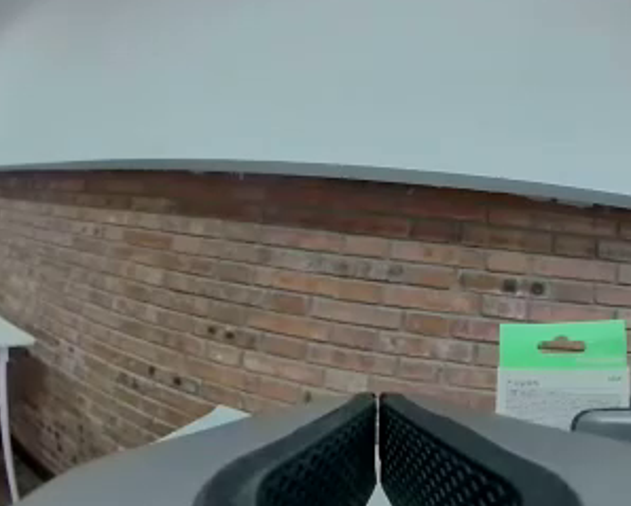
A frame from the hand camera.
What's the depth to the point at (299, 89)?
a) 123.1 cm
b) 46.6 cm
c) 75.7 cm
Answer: c) 75.7 cm
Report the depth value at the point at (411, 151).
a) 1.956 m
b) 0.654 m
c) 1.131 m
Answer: b) 0.654 m
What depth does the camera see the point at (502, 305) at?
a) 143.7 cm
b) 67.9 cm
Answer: b) 67.9 cm
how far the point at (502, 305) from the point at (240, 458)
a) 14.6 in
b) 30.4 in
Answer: b) 30.4 in
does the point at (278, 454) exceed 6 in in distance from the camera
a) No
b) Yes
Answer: a) No
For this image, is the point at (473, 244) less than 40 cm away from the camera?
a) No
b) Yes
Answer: a) No
